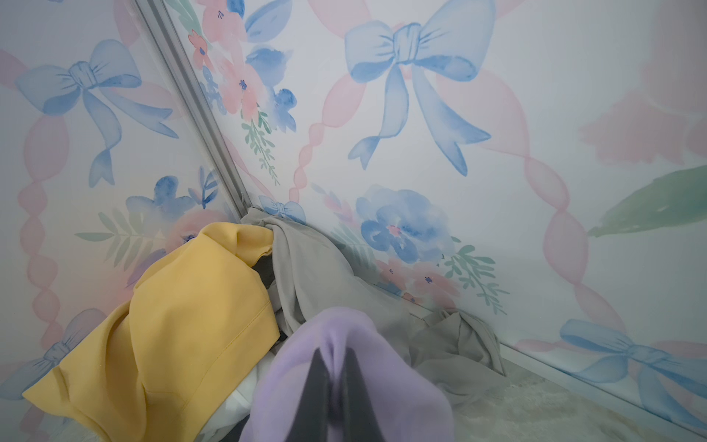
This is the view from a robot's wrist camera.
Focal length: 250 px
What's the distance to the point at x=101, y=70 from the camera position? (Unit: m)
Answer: 0.366
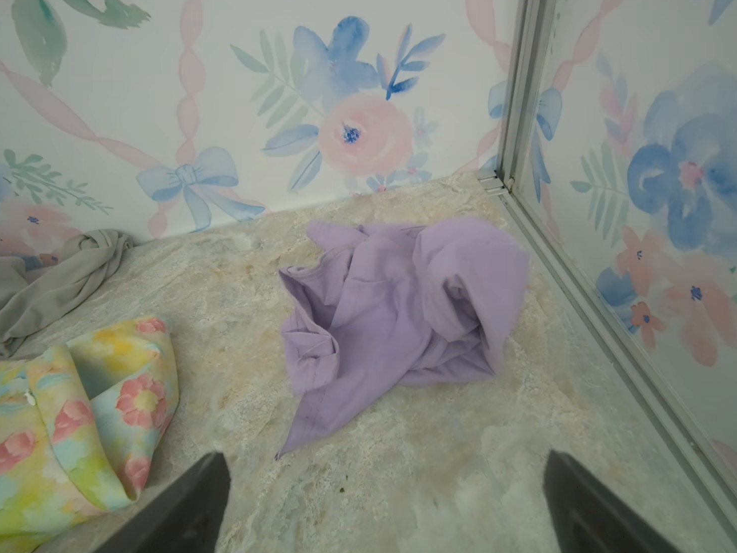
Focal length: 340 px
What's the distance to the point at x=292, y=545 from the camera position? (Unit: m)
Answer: 0.271
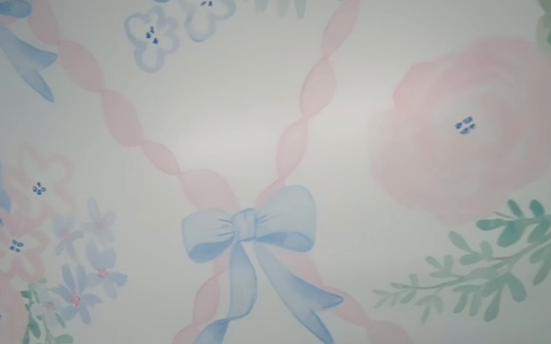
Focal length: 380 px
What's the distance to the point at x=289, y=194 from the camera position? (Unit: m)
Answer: 0.368
